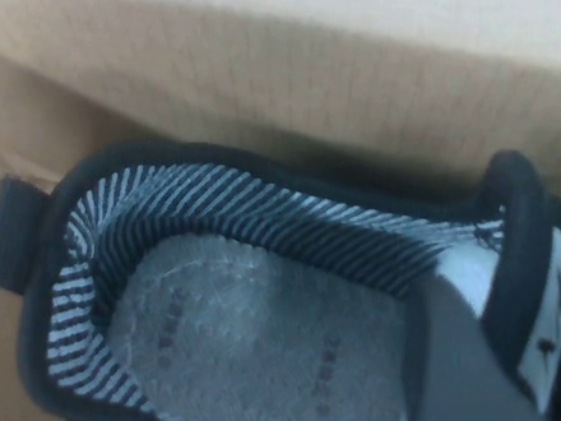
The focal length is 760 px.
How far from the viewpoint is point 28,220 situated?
0.14m

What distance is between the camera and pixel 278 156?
185 millimetres

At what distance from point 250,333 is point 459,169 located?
7.3cm

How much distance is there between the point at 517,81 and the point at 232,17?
5.3 centimetres

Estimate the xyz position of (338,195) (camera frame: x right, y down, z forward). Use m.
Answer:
(0.013, -0.003, 0.172)

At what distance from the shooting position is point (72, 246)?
0.500ft

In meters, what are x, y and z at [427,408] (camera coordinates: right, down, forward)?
(0.015, 0.020, 0.080)

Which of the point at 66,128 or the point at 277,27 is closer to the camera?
the point at 277,27

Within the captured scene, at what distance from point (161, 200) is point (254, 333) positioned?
0.156 feet

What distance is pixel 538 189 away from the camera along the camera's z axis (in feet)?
0.42

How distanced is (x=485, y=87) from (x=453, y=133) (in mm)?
16

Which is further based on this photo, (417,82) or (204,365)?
(204,365)

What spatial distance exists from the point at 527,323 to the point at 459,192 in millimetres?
67

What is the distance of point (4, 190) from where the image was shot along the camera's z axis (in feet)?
0.46

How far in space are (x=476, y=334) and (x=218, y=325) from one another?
0.12m

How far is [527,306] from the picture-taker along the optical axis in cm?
11.7

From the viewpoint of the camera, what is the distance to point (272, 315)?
20.8 centimetres

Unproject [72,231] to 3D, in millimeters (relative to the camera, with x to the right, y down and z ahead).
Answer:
(-41, 4, 151)

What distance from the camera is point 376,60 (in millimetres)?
143

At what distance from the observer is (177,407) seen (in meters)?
0.20

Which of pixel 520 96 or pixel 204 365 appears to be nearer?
pixel 520 96
